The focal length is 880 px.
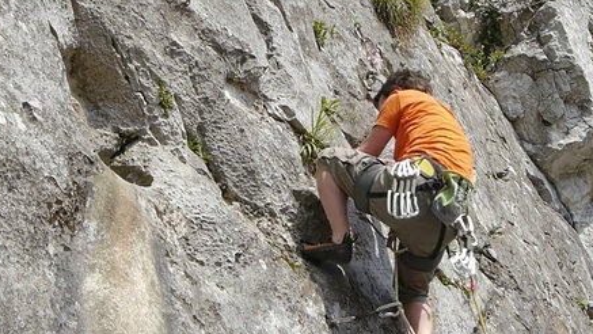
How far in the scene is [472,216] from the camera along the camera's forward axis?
678 cm

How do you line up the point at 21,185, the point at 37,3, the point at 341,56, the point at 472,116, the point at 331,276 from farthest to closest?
the point at 472,116, the point at 341,56, the point at 331,276, the point at 37,3, the point at 21,185

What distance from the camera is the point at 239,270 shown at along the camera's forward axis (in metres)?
4.26

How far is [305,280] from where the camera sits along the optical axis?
4.63 m

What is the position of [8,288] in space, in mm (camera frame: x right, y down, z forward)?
(-1020, 431, 3137)

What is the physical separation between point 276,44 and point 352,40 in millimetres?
1437

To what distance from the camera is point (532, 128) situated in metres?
9.53

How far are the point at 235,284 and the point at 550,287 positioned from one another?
4.03 m

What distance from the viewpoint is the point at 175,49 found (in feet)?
15.5

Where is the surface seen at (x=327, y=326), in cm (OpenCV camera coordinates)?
(16, 83, 458)

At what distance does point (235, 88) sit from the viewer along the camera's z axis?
5.08 m

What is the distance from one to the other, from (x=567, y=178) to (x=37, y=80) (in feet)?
23.4

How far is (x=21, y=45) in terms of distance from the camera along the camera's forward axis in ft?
12.4

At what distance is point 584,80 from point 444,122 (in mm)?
5021

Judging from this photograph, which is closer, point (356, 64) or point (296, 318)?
point (296, 318)

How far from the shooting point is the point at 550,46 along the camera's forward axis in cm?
956

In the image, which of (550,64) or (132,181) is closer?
(132,181)

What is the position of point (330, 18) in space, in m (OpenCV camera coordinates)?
(0.26, -1.13, 6.75)

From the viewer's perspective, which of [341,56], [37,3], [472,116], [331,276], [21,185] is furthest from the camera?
[472,116]

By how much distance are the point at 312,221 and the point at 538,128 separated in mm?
5254

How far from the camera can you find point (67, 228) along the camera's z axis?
11.6 feet

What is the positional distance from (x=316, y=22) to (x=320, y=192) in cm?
193

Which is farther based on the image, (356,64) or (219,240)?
(356,64)
